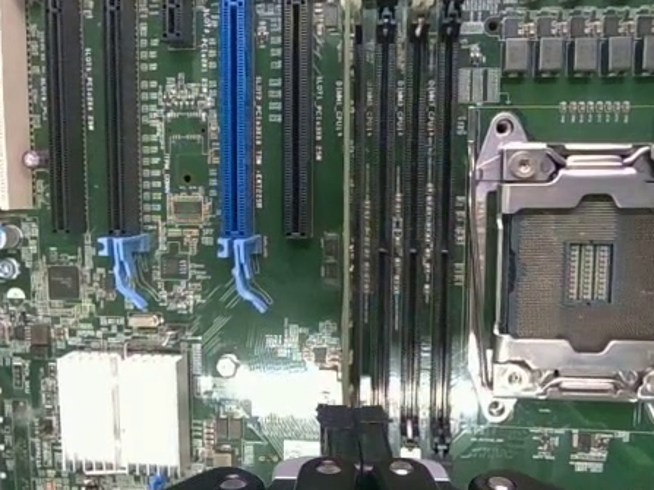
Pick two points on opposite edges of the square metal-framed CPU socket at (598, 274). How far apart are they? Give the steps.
True size ≈ 8.4 cm
Endpoints: (598, 144), (598, 400)
Size in the image = 400 - 144 = 256 px
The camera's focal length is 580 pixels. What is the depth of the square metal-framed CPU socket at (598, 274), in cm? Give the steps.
Depth = focal length · true size / size in the image = 580 · 8.4 / 256 = 19.0 cm
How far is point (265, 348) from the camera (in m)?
0.203
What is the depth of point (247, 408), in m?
0.206
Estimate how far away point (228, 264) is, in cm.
20.2
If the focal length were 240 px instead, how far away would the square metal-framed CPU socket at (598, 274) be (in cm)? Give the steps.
Depth = focal length · true size / size in the image = 240 · 8.4 / 256 = 7.9 cm
